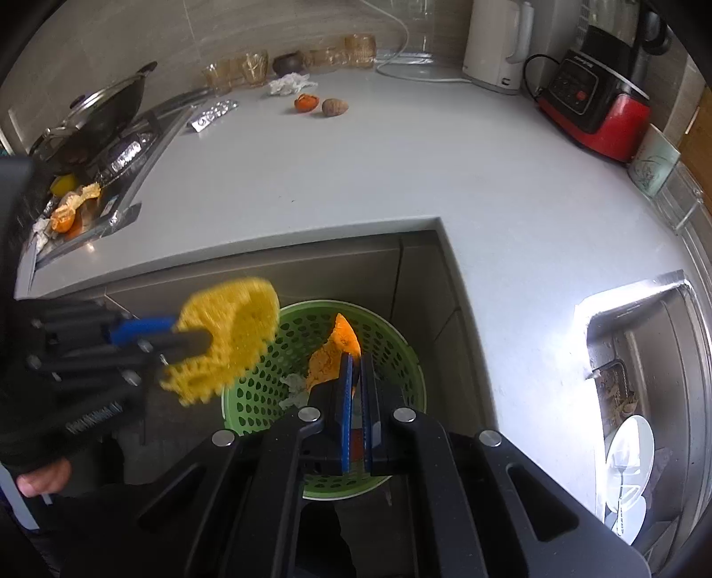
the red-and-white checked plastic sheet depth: Not in frame.
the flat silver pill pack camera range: 0.394m.
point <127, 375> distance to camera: 0.077m.
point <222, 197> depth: 0.274m.
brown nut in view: Yes.
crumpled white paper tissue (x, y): <289, 83>
